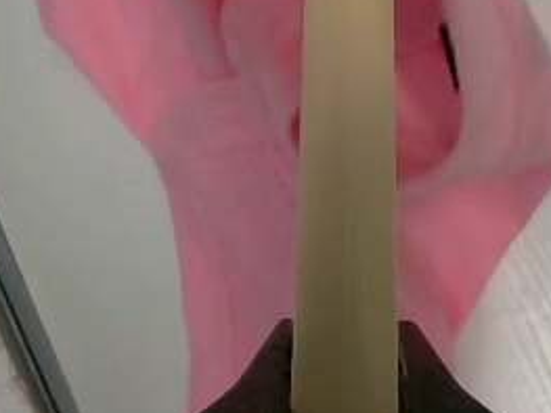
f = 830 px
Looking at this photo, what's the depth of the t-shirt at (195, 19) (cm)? 37.1 cm
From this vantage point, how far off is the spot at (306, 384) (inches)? 4.0 in
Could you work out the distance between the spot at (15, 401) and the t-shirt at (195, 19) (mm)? 193 mm
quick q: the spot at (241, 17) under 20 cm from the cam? no
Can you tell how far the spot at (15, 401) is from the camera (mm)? 391 mm
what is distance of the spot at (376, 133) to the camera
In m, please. 0.107 m
